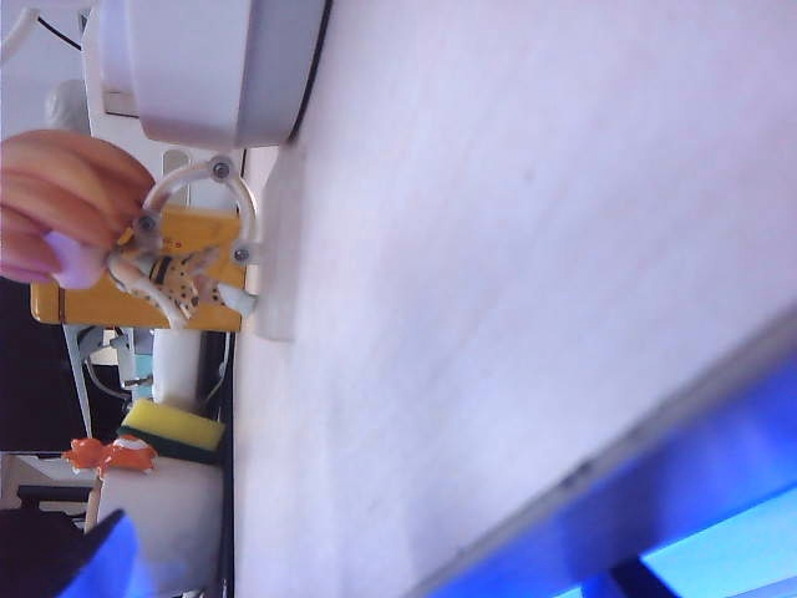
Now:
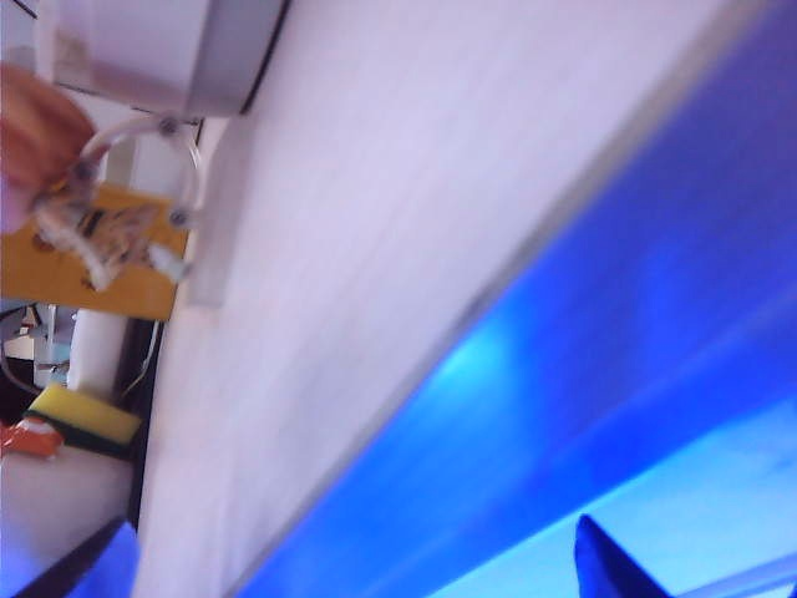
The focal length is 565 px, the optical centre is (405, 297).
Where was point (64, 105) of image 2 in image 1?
[122, 162]
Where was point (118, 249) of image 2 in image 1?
[190, 292]
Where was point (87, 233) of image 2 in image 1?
[159, 280]
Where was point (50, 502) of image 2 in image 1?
[152, 513]
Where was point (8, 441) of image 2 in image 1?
[107, 459]
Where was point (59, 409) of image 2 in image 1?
[149, 423]
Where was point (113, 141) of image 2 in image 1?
[173, 189]
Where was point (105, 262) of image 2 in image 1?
[179, 305]
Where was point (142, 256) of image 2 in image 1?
[213, 295]
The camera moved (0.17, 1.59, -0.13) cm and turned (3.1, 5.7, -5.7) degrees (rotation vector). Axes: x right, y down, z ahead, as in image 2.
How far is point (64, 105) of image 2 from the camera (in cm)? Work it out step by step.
Same point in image 1: (122, 162)
Lens distortion: small
With the camera's turn undone = (122, 162) rotated by (-3.1, -5.7, 5.7) degrees = (67, 156)
Shift in y = 156 − 105 = 51 px
Pixels from centre = 156 − 297 = -141 px
Depth = (focal length × move down − pixels from centre × move ahead) ÷ shift = (565 × 1.59 − (-141) × (-0.13)) ÷ 51 = (898.35 − 18.33) ÷ 51 = 880.02 ÷ 51 = 17.3 cm
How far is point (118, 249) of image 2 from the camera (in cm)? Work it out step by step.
Same point in image 1: (190, 292)
Lens distortion: small
With the camera's turn undone = (190, 292) rotated by (-3.1, -5.7, 5.7) degrees = (123, 298)
Shift in y = 298 − 249 = 49 px
Pixels from centre = 298 − 297 = 1 px
Depth = (focal length × move down − pixels from centre × move ahead) ÷ shift = (565 × 1.59 − 1 × (-0.13)) ÷ 49 = (898.35 − (-0.13)) ÷ 49 = 898.48 ÷ 49 = 18.3 cm
